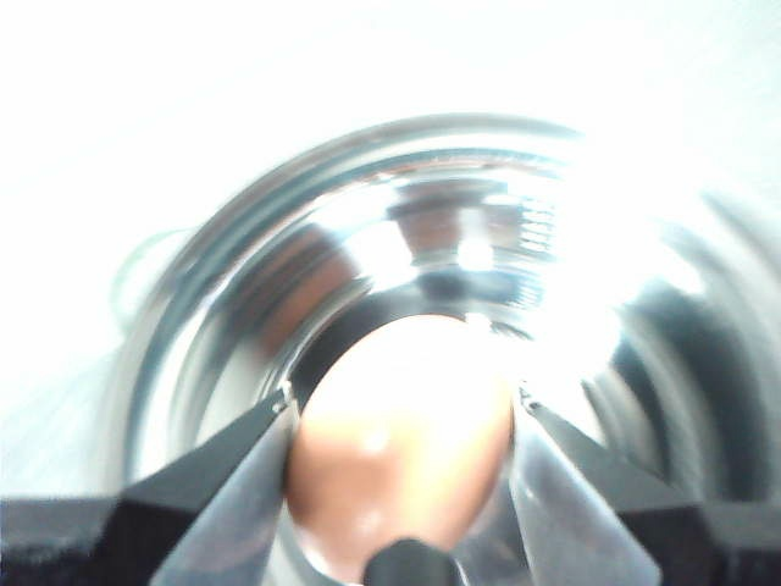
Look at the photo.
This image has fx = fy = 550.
**Question:** Determine the length of the egg at x=403, y=427.
Options: 5.8 centimeters | 2.7 centimeters | 1.2 centimeters
**Answer:** 5.8 centimeters

**Question:** Does the egg at x=403, y=427 have a width larger than 2 centimeters?
Options: No | Yes
**Answer:** Yes

**Question:** What's the camera's distance to the egg at x=403, y=427?
Options: 21.1 centimeters | 10.3 centimeters | 43.1 centimeters | 88.1 centimeters
**Answer:** 10.3 centimeters

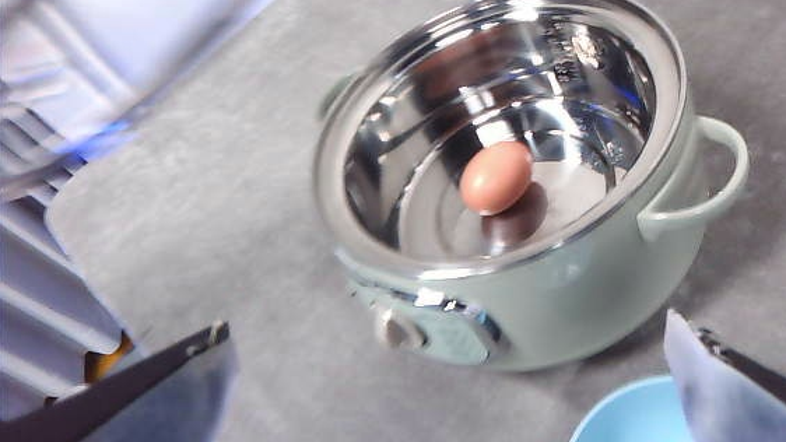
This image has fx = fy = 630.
**Question:** Does the steamer at x=558, y=290 have a width larger than 39 centimeters?
Options: Yes | No
**Answer:** No

**Question:** What's the camera's distance to the steamer at x=558, y=290?
Options: 15.5 centimeters | 22.5 centimeters | 32.7 centimeters
**Answer:** 32.7 centimeters

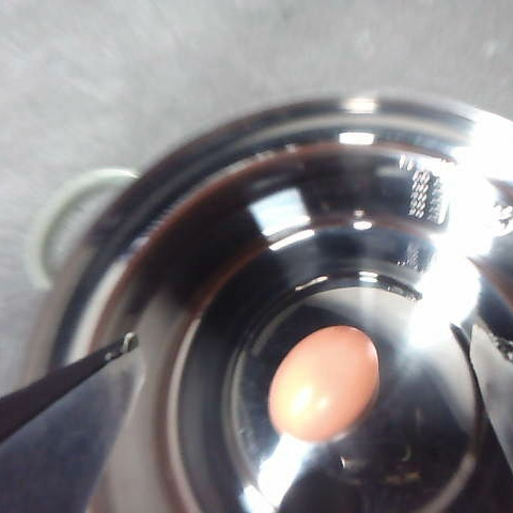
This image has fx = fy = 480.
**Question:** What's the camera's distance to the egg at x=324, y=383?
Options: 20.7 centimeters | 9.6 centimeters
**Answer:** 20.7 centimeters

